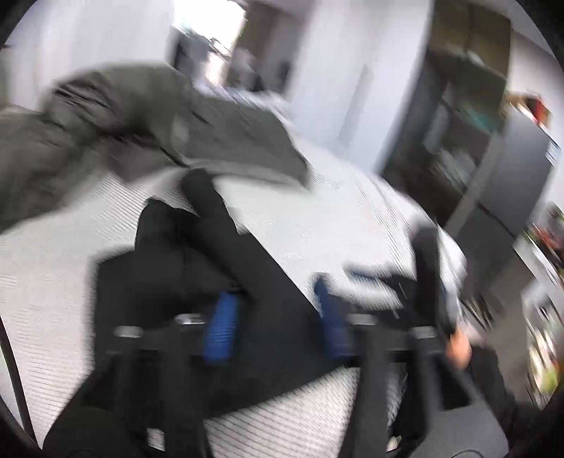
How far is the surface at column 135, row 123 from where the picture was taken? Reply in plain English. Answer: Around 20.8 in.
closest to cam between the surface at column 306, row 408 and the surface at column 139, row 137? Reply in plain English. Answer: It looks like the surface at column 306, row 408 is nearer.
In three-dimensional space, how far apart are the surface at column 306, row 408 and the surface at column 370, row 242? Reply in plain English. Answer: Just about 17.6 in.
